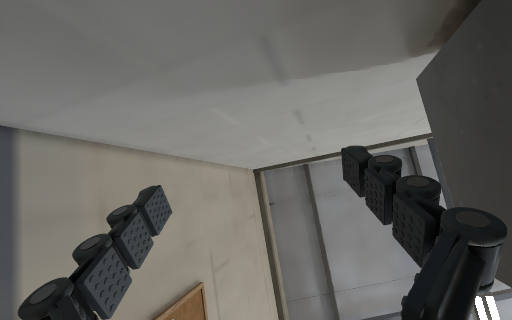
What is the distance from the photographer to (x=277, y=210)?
2705mm

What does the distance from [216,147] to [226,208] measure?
0.620m

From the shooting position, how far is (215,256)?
1.350m

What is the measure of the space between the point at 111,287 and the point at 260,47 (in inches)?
16.98

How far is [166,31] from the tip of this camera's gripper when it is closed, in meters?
0.323

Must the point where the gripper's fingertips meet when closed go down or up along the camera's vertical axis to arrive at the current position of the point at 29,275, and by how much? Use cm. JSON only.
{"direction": "down", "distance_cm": 26.4}

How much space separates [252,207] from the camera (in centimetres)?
213.3

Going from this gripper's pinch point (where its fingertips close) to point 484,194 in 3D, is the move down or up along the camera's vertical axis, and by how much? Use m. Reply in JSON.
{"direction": "down", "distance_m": 0.048}

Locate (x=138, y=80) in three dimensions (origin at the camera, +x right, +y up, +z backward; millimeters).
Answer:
(-241, 163, -466)

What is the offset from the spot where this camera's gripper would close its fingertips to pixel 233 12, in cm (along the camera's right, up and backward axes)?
(-3.1, 23.2, -18.8)

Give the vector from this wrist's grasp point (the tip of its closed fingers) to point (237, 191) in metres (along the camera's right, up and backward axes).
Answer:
(-0.150, -0.245, -1.723)

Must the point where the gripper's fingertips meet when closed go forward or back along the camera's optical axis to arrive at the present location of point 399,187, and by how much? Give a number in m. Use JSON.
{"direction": "back", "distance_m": 0.056}

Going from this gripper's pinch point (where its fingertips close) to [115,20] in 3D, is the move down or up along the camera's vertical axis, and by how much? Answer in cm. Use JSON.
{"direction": "up", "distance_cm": 20.8}

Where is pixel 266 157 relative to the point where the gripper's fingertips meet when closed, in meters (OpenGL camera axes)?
(0.083, 0.033, -1.593)

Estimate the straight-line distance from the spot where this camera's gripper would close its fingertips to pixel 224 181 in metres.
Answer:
1.553

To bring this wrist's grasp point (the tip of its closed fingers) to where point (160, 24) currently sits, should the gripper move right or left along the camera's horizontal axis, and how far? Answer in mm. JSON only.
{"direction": "left", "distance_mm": 139}

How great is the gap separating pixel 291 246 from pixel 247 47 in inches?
101.10

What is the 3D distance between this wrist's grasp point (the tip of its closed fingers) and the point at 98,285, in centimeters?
9.1

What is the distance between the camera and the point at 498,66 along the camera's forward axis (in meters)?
0.322

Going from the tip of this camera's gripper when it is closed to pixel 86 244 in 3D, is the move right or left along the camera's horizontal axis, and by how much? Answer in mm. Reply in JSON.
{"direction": "left", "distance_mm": 73}
